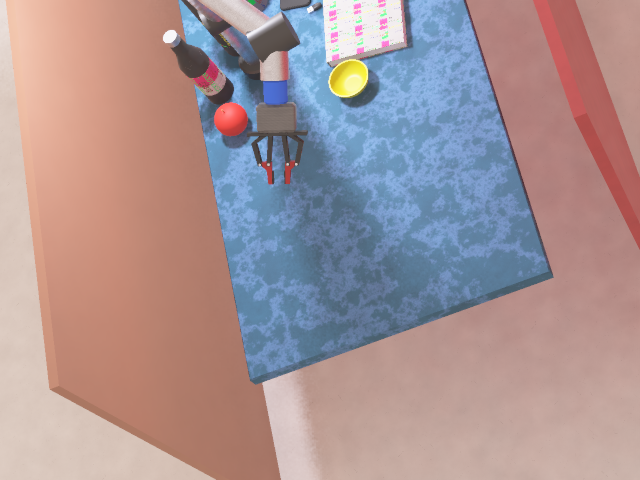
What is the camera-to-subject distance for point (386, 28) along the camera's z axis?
111.49 inches

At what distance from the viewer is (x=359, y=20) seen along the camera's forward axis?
9.403 feet

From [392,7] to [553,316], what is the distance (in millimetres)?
877

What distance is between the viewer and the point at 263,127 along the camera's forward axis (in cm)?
239.4

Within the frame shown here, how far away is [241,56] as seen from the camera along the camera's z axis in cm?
289.1

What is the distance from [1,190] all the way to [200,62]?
146.2 cm

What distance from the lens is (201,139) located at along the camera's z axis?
3752 mm

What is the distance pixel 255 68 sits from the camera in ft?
9.530

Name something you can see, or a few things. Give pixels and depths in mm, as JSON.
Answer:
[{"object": "bowl", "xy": [348, 78], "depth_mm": 2842}]

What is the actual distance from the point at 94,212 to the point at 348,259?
1.908 ft

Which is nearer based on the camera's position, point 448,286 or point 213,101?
point 448,286

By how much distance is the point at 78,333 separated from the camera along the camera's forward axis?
103.98 inches

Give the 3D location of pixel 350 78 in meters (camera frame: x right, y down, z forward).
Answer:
(0.062, -0.328, 2.840)

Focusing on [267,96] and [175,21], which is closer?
[267,96]

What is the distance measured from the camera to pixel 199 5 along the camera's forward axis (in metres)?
2.662

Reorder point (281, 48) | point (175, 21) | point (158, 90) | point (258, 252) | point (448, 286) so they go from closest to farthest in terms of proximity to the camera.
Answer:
point (281, 48), point (448, 286), point (258, 252), point (158, 90), point (175, 21)

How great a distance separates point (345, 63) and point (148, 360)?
734mm

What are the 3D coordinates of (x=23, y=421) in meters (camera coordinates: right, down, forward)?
(-0.794, 0.486, 3.745)
